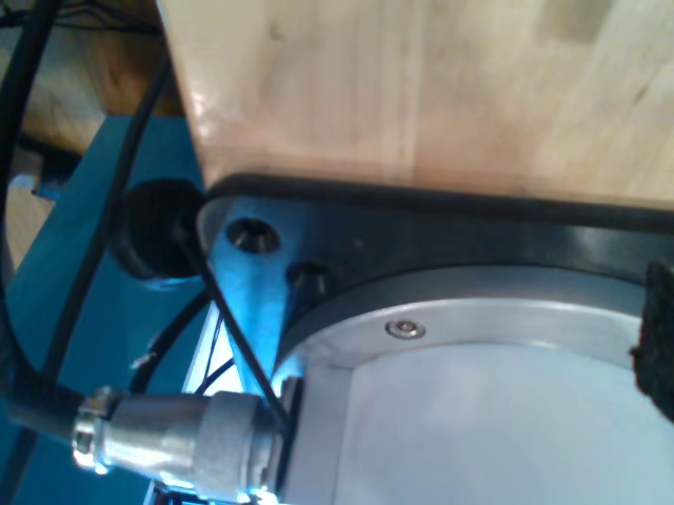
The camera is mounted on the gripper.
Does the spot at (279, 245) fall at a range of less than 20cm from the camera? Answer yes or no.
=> yes
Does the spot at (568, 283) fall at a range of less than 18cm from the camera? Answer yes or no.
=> yes
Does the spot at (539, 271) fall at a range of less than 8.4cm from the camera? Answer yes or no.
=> no
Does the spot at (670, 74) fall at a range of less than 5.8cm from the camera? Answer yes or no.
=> no
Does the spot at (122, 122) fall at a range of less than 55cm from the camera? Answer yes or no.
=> no
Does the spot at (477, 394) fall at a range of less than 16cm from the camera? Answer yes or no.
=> yes
